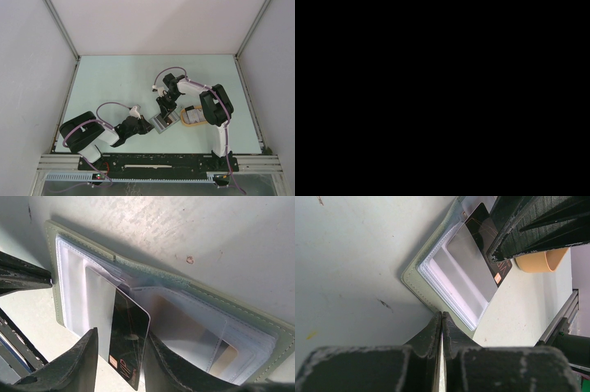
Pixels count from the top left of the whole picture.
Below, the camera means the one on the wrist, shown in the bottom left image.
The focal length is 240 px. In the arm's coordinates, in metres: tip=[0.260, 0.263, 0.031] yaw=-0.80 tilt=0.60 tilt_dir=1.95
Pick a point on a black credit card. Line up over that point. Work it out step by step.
Black credit card: pixel (129, 344)
Spot straight below the gripper: (123, 329)
Gap right in the picture ≈ 0.006 m
Gap up in the picture ≈ -0.009 m
Picture right, in the arm's axes = (cos(yaw), sin(yaw)) = (cos(-0.80), sin(-0.80)) = (0.697, -0.717)
Picture up, in the arm's axes = (-sin(yaw), cos(yaw)) = (0.717, 0.697)
Move = gap right × picture right + gap up × picture up = 0.006 × (0.697, -0.717) + (-0.009) × (0.717, 0.697) = (-0.002, -0.011) m
Target = tip + move = (0.260, 0.263) + (-0.002, -0.011) = (0.258, 0.252) m
Distance to move = √((-0.002)² + (-0.011)²) = 0.011 m
Lined up before the move (within 0.02 m)? 0.011 < 0.02, so yes
